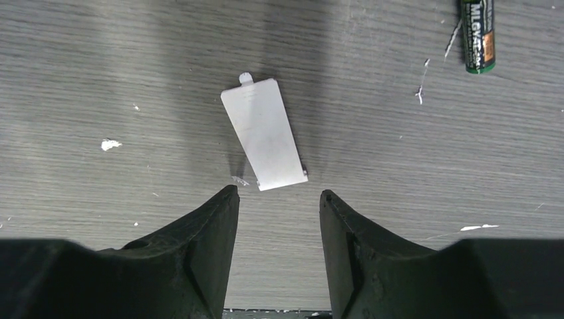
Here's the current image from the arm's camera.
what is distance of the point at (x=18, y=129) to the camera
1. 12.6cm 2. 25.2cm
1.
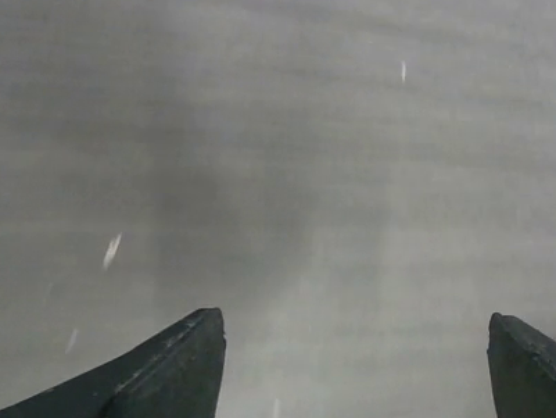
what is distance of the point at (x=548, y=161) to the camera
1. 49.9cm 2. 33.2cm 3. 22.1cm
3.
